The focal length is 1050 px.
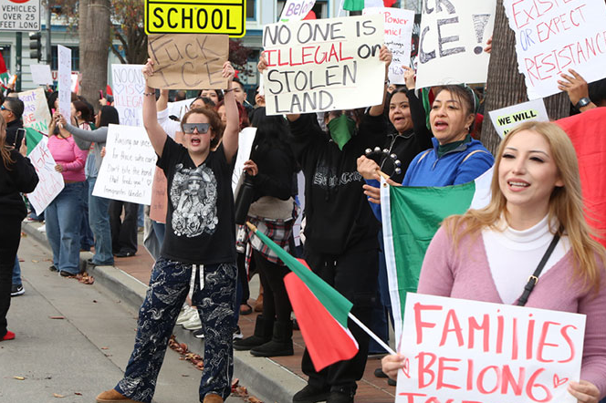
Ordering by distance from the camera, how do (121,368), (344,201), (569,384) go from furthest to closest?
(121,368) > (344,201) > (569,384)

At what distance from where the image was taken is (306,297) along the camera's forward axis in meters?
4.42

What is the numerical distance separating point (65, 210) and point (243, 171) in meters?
4.75

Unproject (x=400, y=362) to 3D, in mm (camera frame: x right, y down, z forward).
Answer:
(311, 517, 3420)

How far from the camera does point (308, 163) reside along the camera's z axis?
668cm

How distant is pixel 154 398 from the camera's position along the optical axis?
7.15m

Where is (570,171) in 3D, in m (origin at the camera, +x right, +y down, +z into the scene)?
(0.87, -0.10, 3.48)

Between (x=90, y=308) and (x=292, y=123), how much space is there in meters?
4.56

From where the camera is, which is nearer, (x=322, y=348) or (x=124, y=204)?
(x=322, y=348)

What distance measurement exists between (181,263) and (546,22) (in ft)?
8.73

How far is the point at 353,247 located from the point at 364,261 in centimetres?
11

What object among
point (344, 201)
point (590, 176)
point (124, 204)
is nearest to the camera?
point (590, 176)

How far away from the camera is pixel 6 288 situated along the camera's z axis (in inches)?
342

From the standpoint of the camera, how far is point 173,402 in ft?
23.2

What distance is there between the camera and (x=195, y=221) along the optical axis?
21.7ft

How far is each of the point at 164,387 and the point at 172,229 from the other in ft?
4.65

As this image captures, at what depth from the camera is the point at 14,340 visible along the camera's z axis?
877cm

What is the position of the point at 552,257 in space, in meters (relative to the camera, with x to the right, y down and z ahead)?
(0.80, 0.18, 3.45)

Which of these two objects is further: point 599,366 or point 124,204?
point 124,204

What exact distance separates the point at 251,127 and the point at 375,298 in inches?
91.0

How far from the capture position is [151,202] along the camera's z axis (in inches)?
362

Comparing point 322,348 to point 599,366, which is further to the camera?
point 322,348

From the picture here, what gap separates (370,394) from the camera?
6.97 metres
